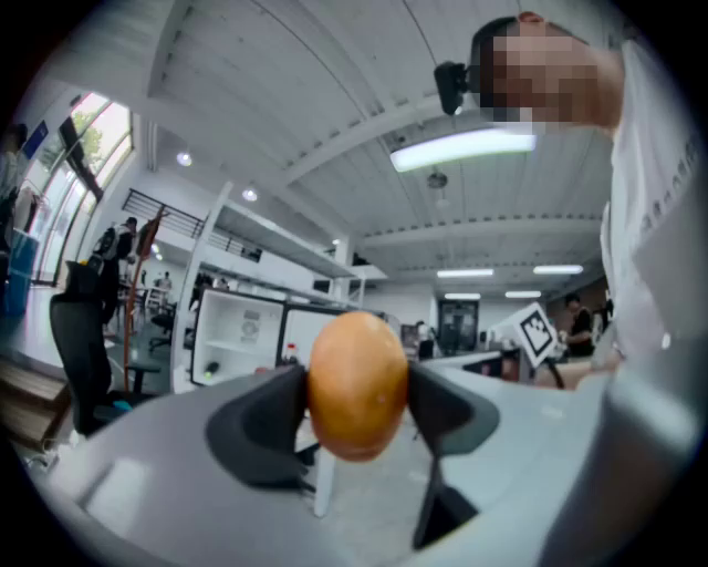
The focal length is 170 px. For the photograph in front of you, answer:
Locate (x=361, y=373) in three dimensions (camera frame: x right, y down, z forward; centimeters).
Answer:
(0.3, 4.3, 7.5)

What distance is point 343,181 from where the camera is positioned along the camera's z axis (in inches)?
75.21

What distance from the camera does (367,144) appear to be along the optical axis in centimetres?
137.7

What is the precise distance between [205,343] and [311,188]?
7.227 ft

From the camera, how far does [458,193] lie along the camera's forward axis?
173.9 cm

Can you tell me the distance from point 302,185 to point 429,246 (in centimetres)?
257.1

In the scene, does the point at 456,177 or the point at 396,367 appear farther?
the point at 456,177

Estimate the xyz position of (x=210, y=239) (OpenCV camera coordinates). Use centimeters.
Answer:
(-433.8, -134.3, 398.8)

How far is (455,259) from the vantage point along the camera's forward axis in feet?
11.731

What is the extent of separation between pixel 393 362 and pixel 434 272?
4.606 metres

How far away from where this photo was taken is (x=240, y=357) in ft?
2.441

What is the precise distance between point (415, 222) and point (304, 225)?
128.62 inches

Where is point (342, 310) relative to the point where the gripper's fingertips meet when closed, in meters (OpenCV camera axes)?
(-0.057, 0.043, 0.498)

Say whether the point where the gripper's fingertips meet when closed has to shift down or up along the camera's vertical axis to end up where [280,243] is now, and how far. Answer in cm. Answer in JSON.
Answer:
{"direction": "up", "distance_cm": 45.9}

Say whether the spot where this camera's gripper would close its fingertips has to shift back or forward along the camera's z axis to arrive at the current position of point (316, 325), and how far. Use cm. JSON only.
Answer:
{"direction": "forward", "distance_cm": 50.8}

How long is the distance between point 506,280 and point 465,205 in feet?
12.449

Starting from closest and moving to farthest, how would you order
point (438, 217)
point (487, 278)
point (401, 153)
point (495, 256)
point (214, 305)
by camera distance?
point (214, 305)
point (401, 153)
point (438, 217)
point (495, 256)
point (487, 278)

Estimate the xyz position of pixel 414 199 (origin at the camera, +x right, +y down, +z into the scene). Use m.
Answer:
(0.785, -1.139, 2.037)

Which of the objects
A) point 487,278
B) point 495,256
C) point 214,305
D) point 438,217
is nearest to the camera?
point 214,305

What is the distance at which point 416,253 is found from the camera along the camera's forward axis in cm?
357.3

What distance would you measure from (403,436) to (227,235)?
2.018 m

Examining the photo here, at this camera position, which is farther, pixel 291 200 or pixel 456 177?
pixel 291 200

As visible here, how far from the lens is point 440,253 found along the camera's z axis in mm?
3369

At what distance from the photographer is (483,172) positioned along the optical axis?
4.422ft

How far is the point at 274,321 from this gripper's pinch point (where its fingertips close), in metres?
0.878

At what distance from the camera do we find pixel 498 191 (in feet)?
4.958

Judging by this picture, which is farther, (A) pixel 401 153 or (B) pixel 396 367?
(A) pixel 401 153
